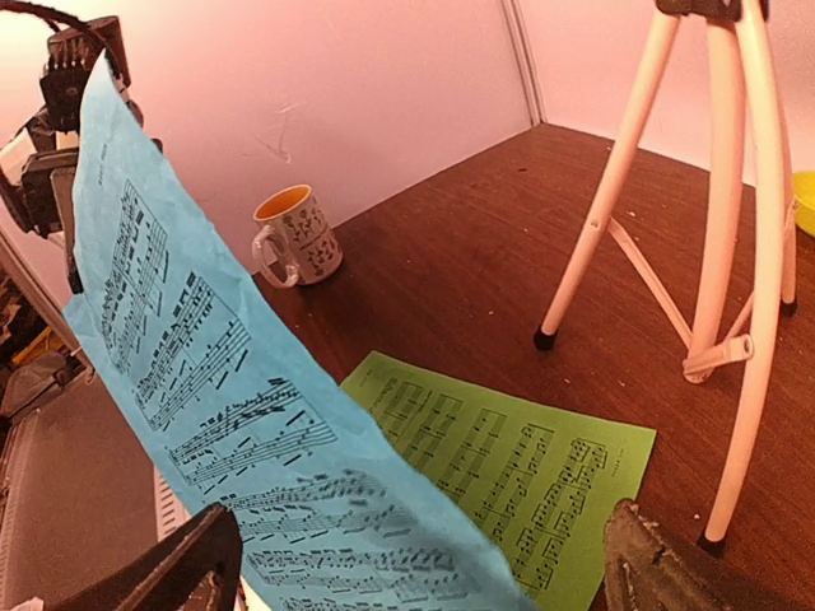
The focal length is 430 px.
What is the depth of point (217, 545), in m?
0.083
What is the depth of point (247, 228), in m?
0.708
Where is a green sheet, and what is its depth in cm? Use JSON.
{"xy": [539, 474], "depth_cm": 29.7}
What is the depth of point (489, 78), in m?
0.774
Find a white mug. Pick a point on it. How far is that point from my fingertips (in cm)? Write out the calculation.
Where the fingertips would meet: pixel (420, 533), depth ≈ 9.2 cm
White mug: pixel (298, 234), depth ≈ 54.3 cm
Ahead = object depth - fingertip depth = 54.3 - 9.2 = 45.1 cm
Right of the fingertips ≈ -15.1 cm
Down from the fingertips ≈ -14.3 cm
Straight-line distance = sqrt(ahead^2 + right^2 + down^2) = sqrt(45.1^2 + (-15.1)^2 + (-14.3)^2) = 49.7 cm
